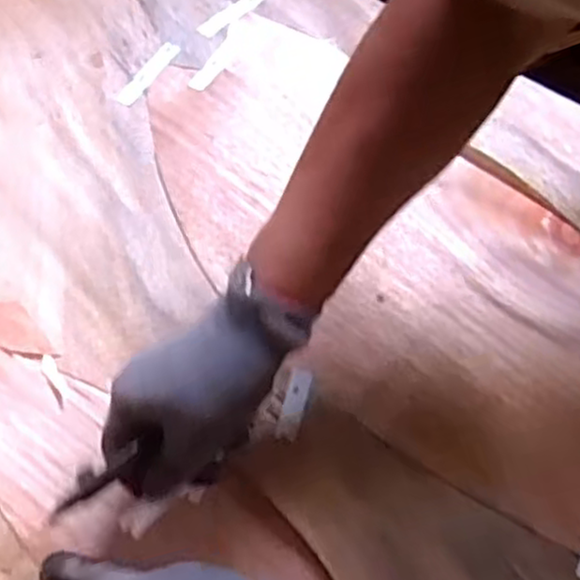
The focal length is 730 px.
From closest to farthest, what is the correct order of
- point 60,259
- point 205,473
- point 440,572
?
point 205,473 → point 440,572 → point 60,259

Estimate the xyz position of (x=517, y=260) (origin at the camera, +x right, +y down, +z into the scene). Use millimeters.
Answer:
(156, -21, 512)

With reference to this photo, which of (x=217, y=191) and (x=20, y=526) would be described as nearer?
(x=20, y=526)

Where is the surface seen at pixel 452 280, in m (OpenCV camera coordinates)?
(0.110, -0.007, 0.508)

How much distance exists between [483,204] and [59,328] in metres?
0.31

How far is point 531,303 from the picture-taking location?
0.50 m

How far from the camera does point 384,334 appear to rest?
19.58 inches

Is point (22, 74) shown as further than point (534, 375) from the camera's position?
Yes

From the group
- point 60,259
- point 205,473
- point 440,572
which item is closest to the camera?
point 205,473

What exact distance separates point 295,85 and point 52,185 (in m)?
0.20

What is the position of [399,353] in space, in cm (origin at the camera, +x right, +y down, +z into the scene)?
(7.2, 4.1, 49.4)

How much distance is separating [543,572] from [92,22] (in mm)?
505

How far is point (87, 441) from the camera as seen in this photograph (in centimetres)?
47.8

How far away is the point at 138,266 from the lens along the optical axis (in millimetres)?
504

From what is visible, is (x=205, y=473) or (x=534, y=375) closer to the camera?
(x=205, y=473)

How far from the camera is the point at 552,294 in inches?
19.88

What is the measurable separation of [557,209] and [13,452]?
15.80 inches

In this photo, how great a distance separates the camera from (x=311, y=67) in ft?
1.84

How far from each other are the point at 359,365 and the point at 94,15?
13.85 inches

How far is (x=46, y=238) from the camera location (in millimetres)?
516

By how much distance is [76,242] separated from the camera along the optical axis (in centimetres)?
51.4

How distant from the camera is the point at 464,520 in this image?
47.1 cm

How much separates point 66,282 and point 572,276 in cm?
34.6
